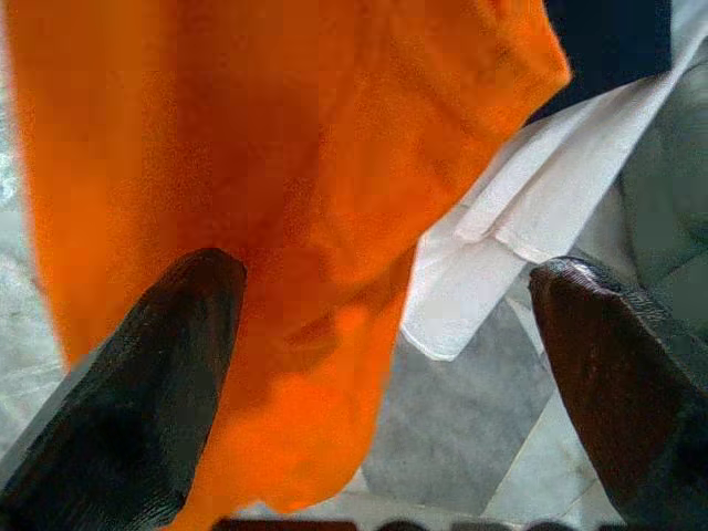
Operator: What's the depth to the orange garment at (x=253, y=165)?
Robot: Its depth is about 10.0 centimeters.
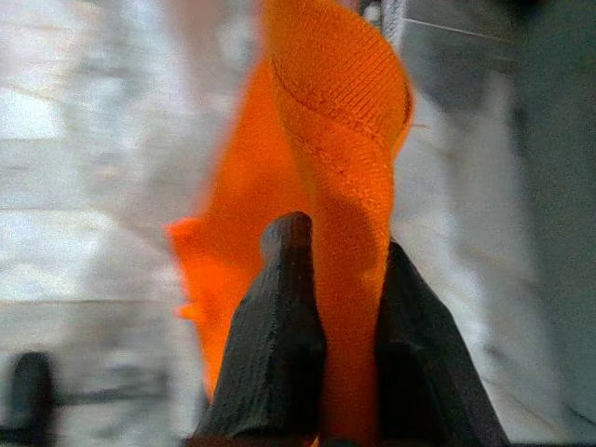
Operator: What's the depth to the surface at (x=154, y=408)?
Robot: Its depth is about 58.8 centimeters.
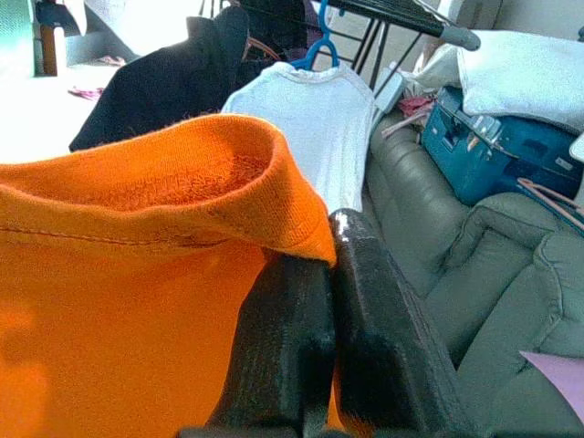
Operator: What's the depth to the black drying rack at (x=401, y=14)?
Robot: Its depth is about 57.2 centimeters.
